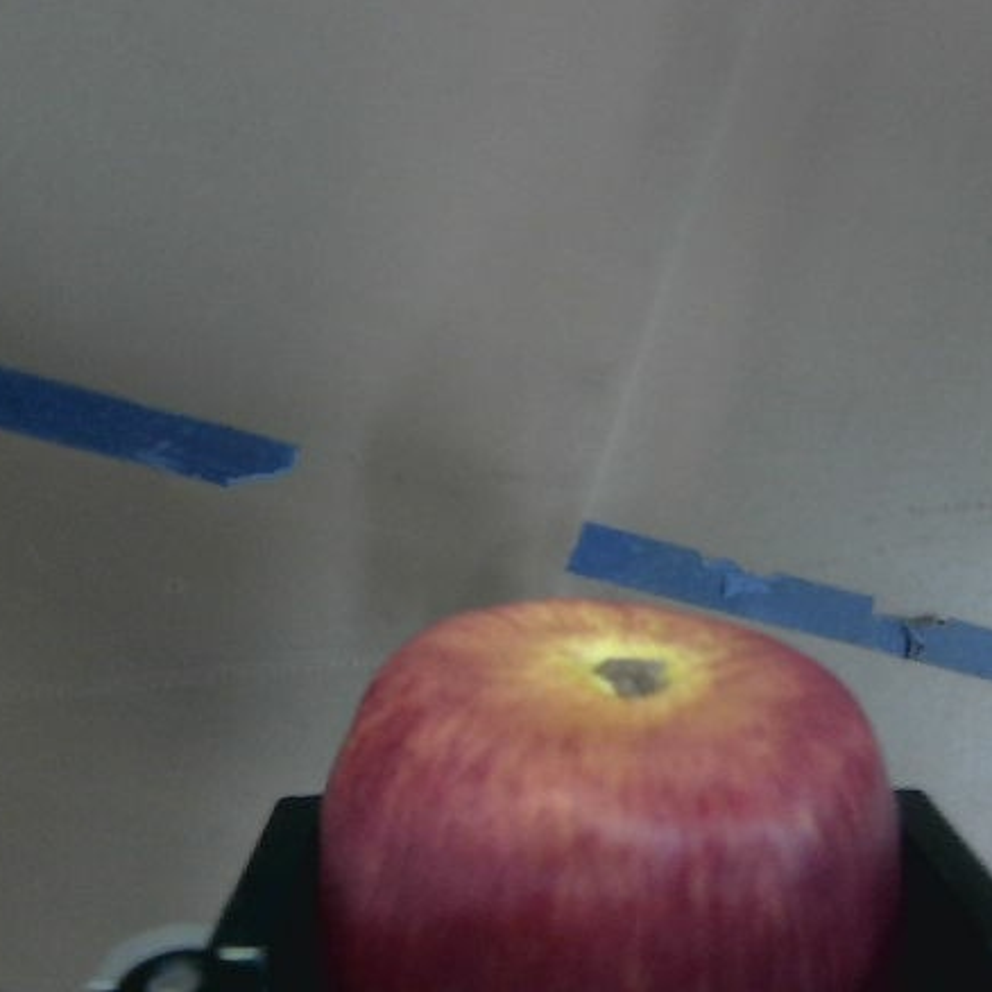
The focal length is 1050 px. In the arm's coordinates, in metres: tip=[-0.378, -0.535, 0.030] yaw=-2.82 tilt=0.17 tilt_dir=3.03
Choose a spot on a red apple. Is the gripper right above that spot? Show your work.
Red apple: pixel (587, 798)
Spot straight below the gripper: (597, 829)
Error right in the image ≈ -0.005 m
Error up in the image ≈ 0.015 m
Image right, in the arm's axes = (cos(yaw), sin(yaw)) = (cos(-2.82), sin(-2.82)) = (-0.949, -0.316)
Image up, in the arm's axes = (-sin(yaw), cos(yaw)) = (0.316, -0.949)
Move = error right * image right + error up * image up = -0.005 * (-0.949, -0.316) + 0.015 * (0.316, -0.949) = (0.009, -0.013) m
New position = tip + move = (-0.378, -0.535) + (0.009, -0.013) = (-0.369, -0.548) m
Distance to move = sqrt(0.009^2 + (-0.013)^2) = 0.016 m
Lined up (within 0.02 m)? 0.016 < 0.02, so yes
